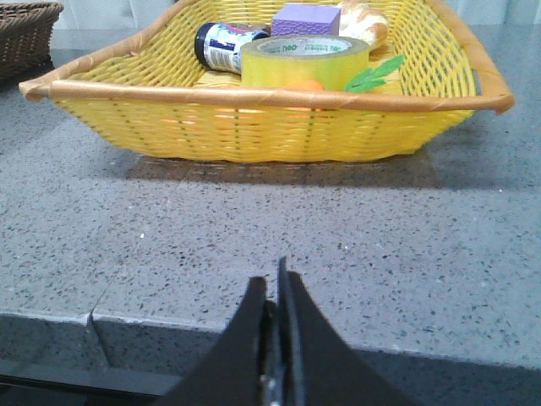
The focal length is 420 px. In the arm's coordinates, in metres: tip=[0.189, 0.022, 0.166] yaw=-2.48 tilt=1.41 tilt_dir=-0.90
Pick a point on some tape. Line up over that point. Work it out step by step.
Tape: pixel (330, 59)
Where the gripper would land: below the image
Error right in the image ≈ 0.047 m
Error up in the image ≈ 0.249 m
Image right, in the arm's axes = (cos(yaw), sin(yaw)) = (cos(-2.48), sin(-2.48)) = (-0.789, -0.614)
Image up, in the arm's axes = (-sin(yaw), cos(yaw)) = (0.614, -0.789)
Move = error right · image right + error up · image up = 0.047 · (-0.789, -0.614) + 0.249 · (0.614, -0.789) = (0.116, -0.225) m
Goal = tip + move = (0.189, 0.022) + (0.116, -0.225) = (0.305, -0.203) m
Distance to move = √(0.116² + (-0.225)²) = 0.253 m
Lined up before the move (within 0.02 m)? 0.253 ≥ 0.02, so no
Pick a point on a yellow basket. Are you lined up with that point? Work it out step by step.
Yellow basket: pixel (141, 90)
Where the gripper would land: below the image
Error right in the image ≈ -0.082 m
Error up in the image ≈ 0.175 m
Image right, in the arm's axes = (cos(yaw), sin(yaw)) = (cos(-2.48), sin(-2.48)) = (-0.789, -0.614)
Image up, in the arm's axes = (-sin(yaw), cos(yaw)) = (0.614, -0.789)
Move = error right · image right + error up · image up = -0.082 · (-0.789, -0.614) + 0.175 · (0.614, -0.789) = (0.172, -0.088) m
Goal = tip + move = (0.189, 0.022) + (0.172, -0.088) = (0.361, -0.066) m
Distance to move = √(0.172² + (-0.088)²) = 0.193 m
Lined up (within 0.02 m)? 0.193 ≥ 0.02, so no
